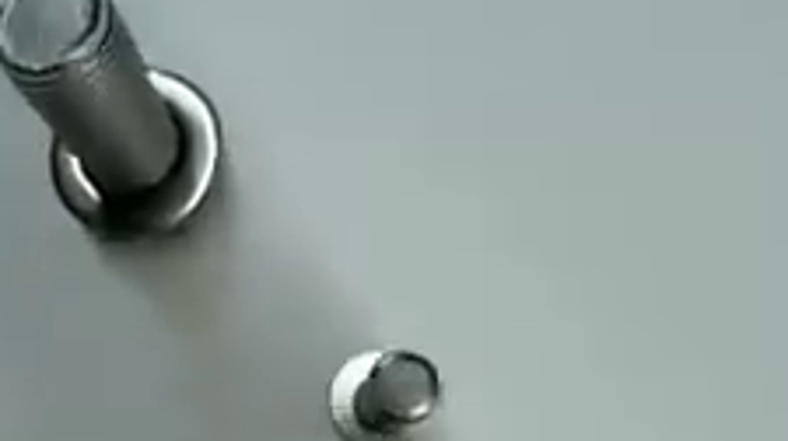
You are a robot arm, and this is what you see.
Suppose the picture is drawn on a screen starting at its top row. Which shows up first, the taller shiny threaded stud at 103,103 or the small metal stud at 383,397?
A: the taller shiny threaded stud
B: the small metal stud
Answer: A
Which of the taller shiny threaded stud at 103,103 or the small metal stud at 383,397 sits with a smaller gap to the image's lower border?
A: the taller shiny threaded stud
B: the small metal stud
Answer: B
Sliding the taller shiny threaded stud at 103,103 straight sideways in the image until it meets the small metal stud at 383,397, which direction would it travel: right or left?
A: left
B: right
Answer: B
